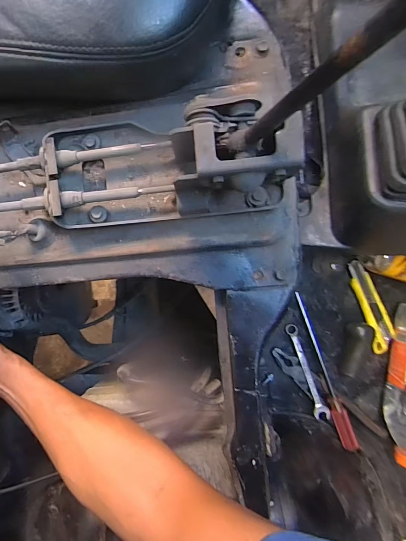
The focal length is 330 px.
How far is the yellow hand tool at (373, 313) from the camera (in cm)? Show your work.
Edge pixels: (354, 259), (387, 351)
Physical size across the view ≈ 15.9 cm
Size in pixels = sqrt((387 - 354)^2 + (351 - 259)^2) = 98 px
Distance from the camera = focal length * physical size / size in pixels = 330 * 15.9 / 98 = 53.5 cm
